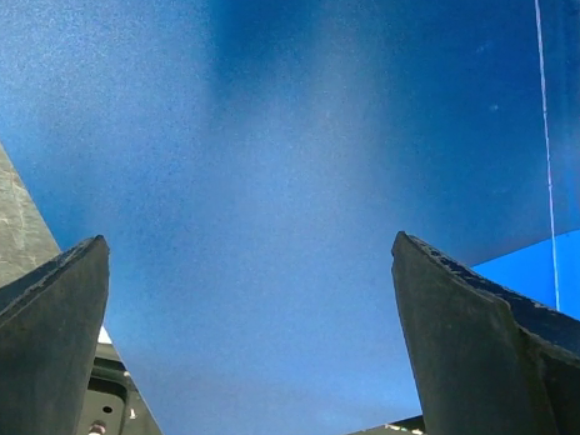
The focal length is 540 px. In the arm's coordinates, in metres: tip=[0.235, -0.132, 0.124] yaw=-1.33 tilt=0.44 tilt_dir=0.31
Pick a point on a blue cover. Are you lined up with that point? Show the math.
Blue cover: at (269, 59)
Where the gripper would land: (259, 117)
Offset right in the image: about 0.004 m
Offset up in the image: about 0.028 m
Image right, in the arm's axes = (cos(yaw), sin(yaw)) = (cos(-1.33), sin(-1.33)) = (0.238, -0.971)
Image up, in the arm's axes = (-sin(yaw), cos(yaw)) = (0.971, 0.238)
Move = offset right * image right + offset up * image up = 0.004 * (0.238, -0.971) + 0.028 * (0.971, 0.238) = (0.028, 0.003) m
Goal = tip + move = (0.235, -0.132) + (0.028, 0.003) = (0.263, -0.129) m
Length of the move = sqrt(0.028^2 + 0.003^2) = 0.028 m
Lined up (within 0.02 m)? 0.028 >= 0.02, so no
